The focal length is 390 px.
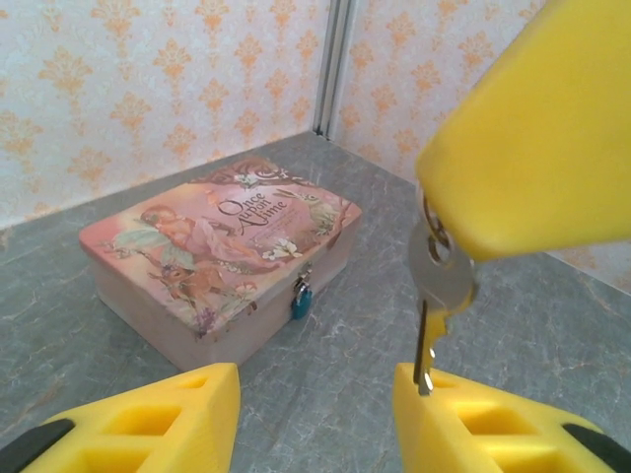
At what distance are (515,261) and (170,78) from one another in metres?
0.568

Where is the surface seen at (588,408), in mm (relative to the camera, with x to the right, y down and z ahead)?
(274, 169, 380)

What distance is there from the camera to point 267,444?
1.028 feet

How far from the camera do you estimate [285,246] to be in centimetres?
37.9

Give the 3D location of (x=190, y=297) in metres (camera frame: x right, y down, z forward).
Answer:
(-0.097, 0.048, 0.313)

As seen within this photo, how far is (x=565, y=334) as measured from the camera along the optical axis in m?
0.455

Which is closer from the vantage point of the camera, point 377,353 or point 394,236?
point 377,353

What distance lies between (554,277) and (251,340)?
1.433ft

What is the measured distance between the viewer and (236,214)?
41.2cm

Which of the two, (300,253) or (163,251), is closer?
(163,251)

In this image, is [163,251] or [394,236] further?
[394,236]

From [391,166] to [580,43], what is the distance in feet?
2.613

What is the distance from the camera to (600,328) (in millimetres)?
470

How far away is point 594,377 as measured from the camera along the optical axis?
1.342 feet

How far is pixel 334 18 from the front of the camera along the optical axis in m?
0.732

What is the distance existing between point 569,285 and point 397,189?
0.291 meters

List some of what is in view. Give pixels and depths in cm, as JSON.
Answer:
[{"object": "pink box", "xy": [212, 251], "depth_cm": 36.0}, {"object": "padlock", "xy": [301, 299], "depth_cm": 39.1}, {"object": "key", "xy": [434, 286], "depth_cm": 6.3}, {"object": "patterned wall", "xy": [148, 89], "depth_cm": 54.9}]

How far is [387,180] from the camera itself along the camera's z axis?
0.694m
